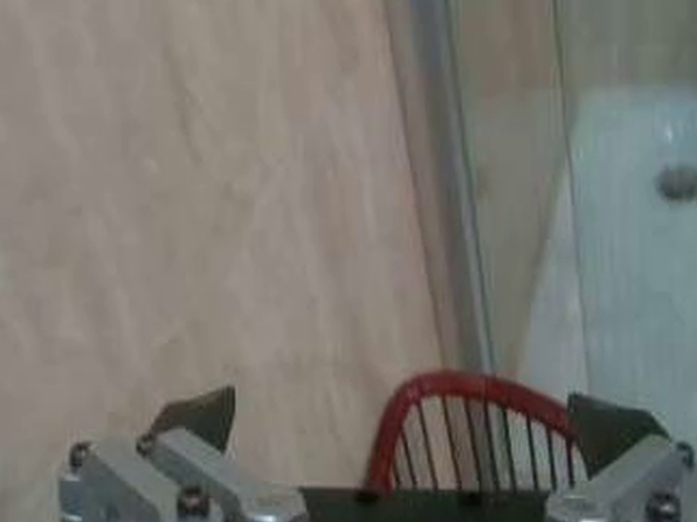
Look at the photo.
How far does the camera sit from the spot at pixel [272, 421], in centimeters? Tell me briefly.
The camera is separated from the spot at pixel [272, 421] by 42.3 cm.

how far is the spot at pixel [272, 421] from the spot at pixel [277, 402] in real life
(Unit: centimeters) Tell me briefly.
Between the spot at pixel [277, 402] and the spot at pixel [272, 421], the distance is 0.9 cm.

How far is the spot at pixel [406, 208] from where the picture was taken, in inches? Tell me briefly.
Looking through the camera, the spot at pixel [406, 208] is about 22.8 in away.

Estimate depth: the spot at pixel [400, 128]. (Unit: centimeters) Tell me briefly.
The spot at pixel [400, 128] appears at a camera distance of 56.6 cm.

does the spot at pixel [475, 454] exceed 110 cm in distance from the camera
no

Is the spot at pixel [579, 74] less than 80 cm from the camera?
yes

